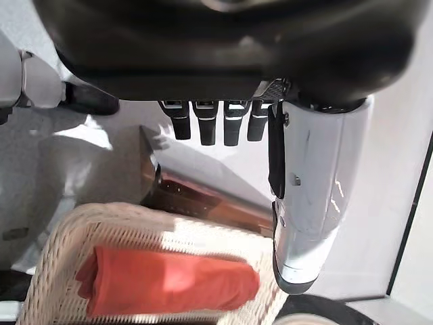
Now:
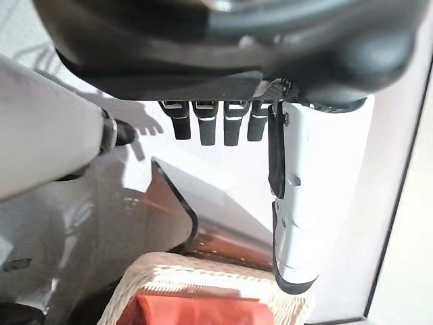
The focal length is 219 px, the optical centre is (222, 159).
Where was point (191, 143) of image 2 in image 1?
hidden
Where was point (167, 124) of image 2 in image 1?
hidden
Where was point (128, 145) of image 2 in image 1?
[117, 116]
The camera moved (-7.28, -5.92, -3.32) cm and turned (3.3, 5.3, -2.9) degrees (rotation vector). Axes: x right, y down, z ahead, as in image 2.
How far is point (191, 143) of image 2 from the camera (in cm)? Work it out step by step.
In image 1: hidden, so can't triangulate
Depth by eye ≈ 69.9 cm
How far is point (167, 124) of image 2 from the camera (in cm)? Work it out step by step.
In image 1: hidden, so can't triangulate
Depth by eye ≈ 65.1 cm
